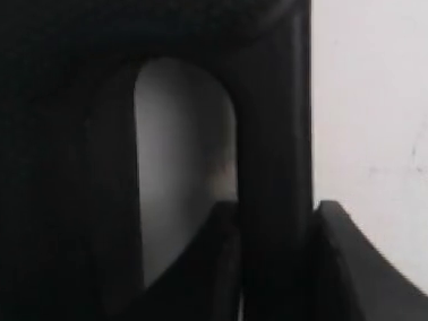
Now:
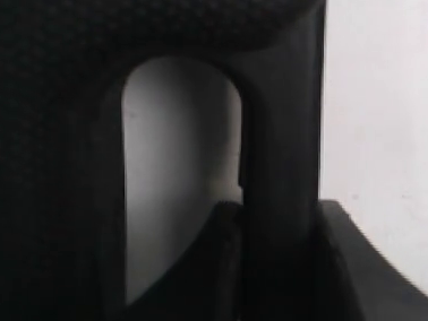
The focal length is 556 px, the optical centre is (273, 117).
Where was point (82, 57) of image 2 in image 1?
moved
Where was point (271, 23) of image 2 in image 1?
moved
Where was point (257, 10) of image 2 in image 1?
moved
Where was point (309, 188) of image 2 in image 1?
moved
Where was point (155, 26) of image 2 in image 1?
moved
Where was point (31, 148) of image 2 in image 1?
moved
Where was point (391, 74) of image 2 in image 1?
out of view
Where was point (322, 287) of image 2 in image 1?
on the gripper
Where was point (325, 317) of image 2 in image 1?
on the gripper
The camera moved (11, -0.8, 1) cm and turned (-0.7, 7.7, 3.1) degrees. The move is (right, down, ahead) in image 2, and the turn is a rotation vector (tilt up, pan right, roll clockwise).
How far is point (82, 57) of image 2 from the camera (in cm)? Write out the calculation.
Match in image 1: it moved, so can't triangulate
Depth by eye ≈ 7.4 cm
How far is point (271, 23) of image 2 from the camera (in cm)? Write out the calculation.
Match in image 1: it moved, so can't triangulate
Depth by eye ≈ 7.6 cm
